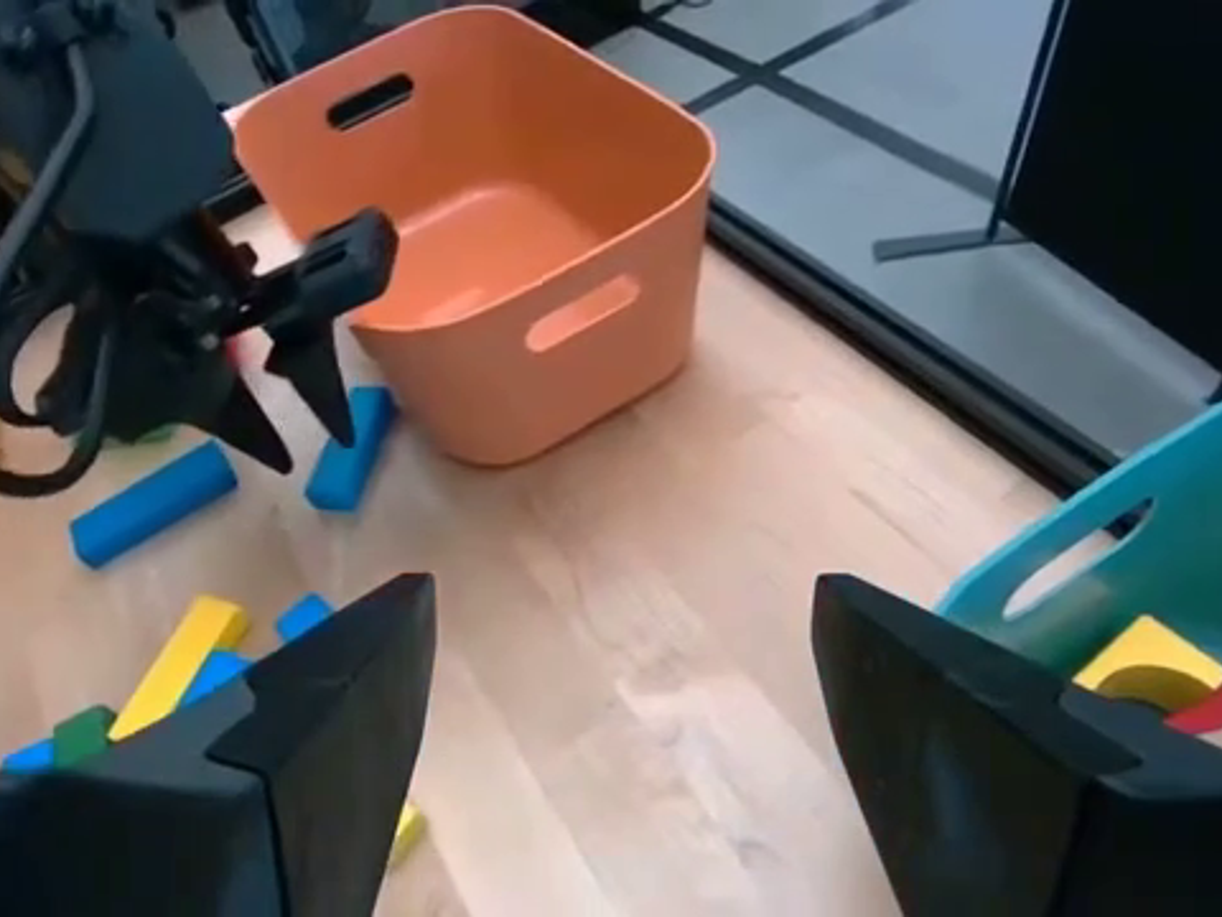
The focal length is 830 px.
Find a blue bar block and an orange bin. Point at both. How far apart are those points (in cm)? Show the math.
Blue bar block: pixel (194, 480), depth ~ 45.1 cm
Orange bin: pixel (533, 166), depth ~ 55.1 cm
Gap across the image ~ 27.7 cm
Depth gap = 55.1 - 45.1 = 10.0 cm
Total distance = sqrt(gap across the image**2 + depth gap**2) = sqrt(27.7**2 + 10.0**2) = 29.4 cm
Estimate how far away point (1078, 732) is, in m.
0.064
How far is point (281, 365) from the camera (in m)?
0.367
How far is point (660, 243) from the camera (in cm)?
35.8
